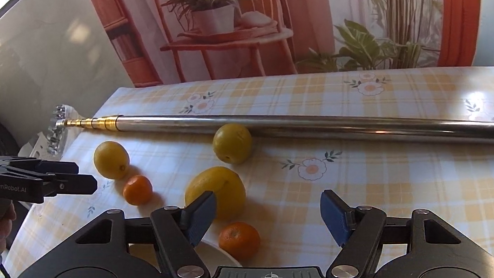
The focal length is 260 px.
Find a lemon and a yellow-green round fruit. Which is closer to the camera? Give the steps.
Lemon: pixel (221, 180), depth ~ 23.9 cm
Yellow-green round fruit: pixel (112, 160), depth ~ 32.1 cm
Comparison: 23.9 < 32.1
Answer: lemon
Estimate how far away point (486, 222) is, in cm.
17.9
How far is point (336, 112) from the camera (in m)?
0.34
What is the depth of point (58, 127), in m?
0.54
